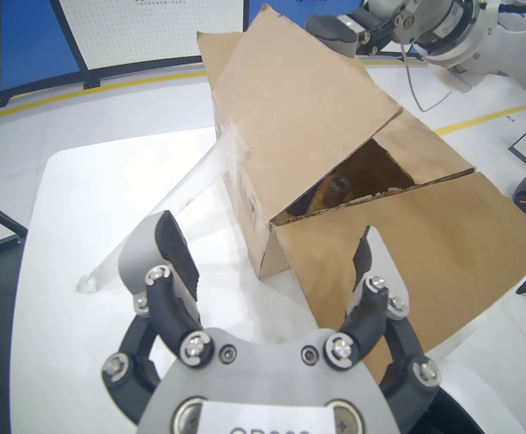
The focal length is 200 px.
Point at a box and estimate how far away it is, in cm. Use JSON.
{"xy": [430, 202], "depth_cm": 20.3}
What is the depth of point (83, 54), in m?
1.48
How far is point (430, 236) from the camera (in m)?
0.18
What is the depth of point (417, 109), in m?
2.01
